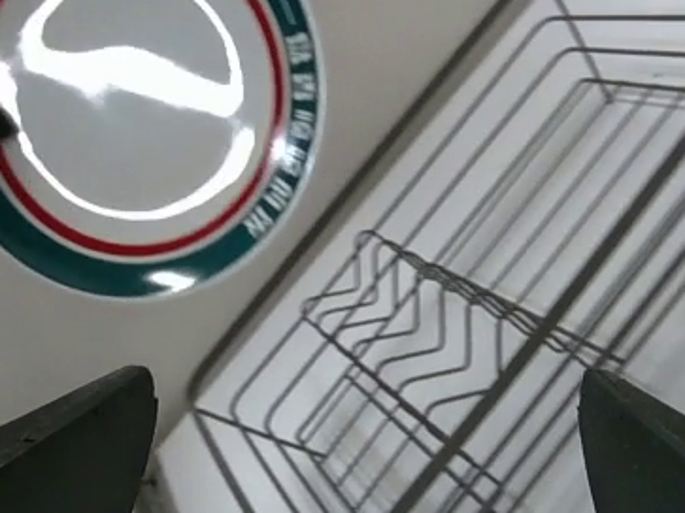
In this image, the depth of point column 495, row 434 is roughly 17.9 inches.
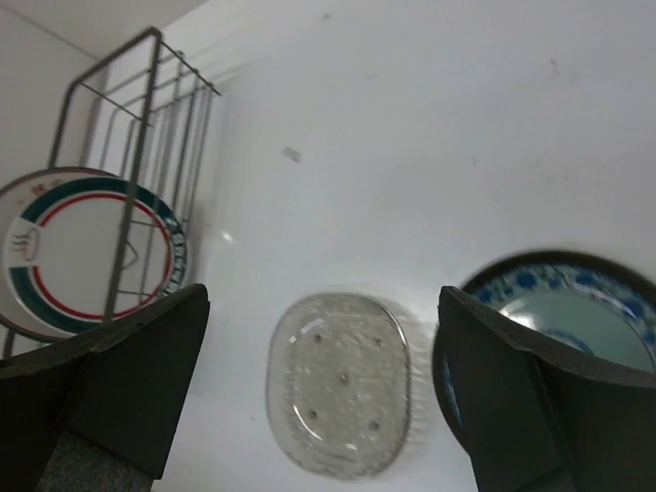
In this image, the depth of point column 48, row 33 is roughly 29.7 inches.
